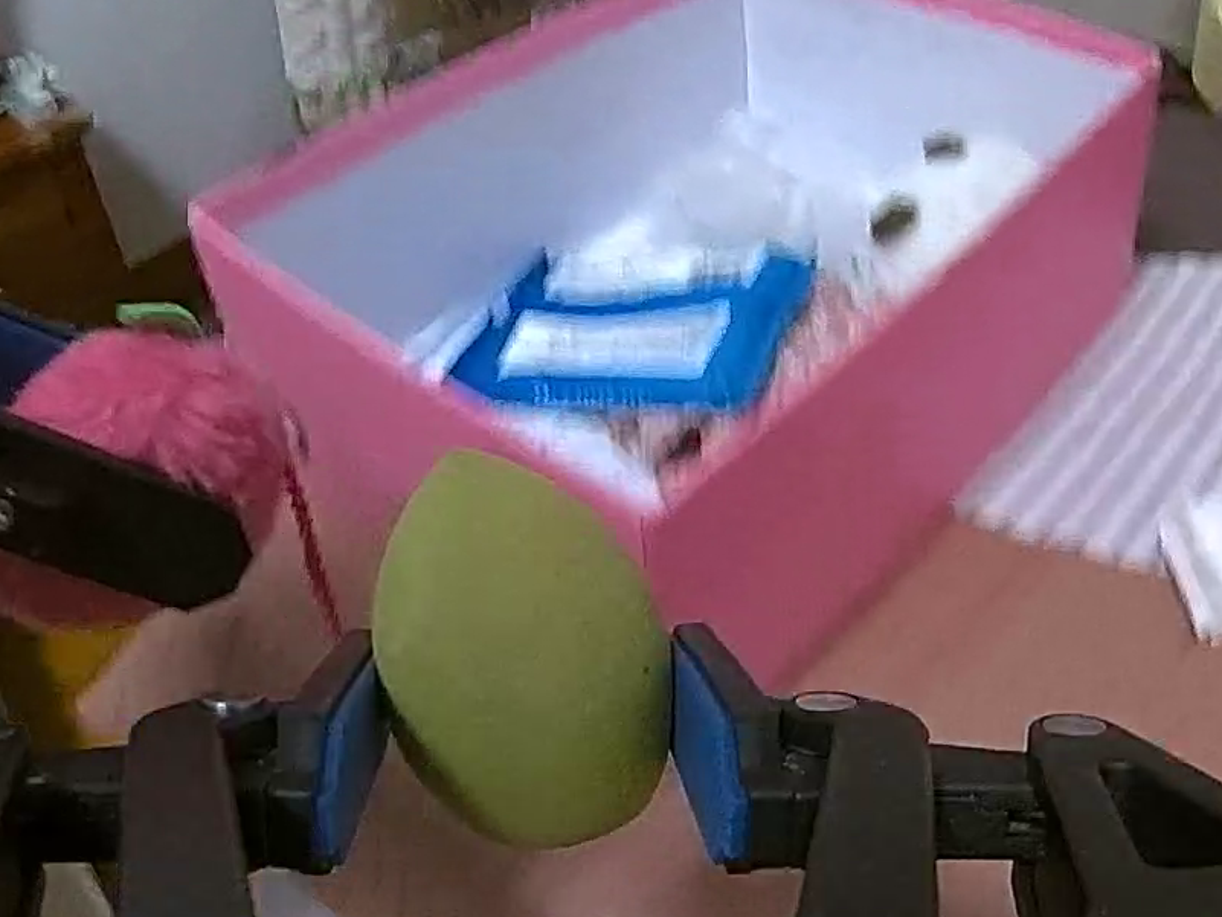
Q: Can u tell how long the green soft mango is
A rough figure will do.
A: 49 millimetres
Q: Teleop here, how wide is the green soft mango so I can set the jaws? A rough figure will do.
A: 33 millimetres
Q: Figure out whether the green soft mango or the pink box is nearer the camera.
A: The green soft mango
